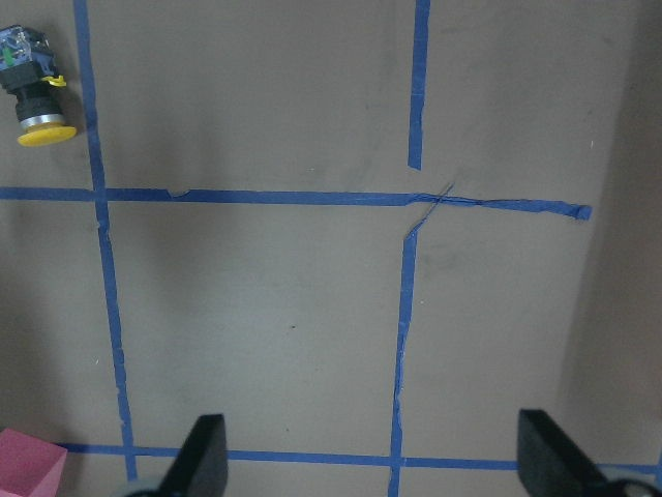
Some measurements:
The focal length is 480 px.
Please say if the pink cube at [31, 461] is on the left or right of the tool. left
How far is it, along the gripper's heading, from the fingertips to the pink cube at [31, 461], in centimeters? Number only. 23.5
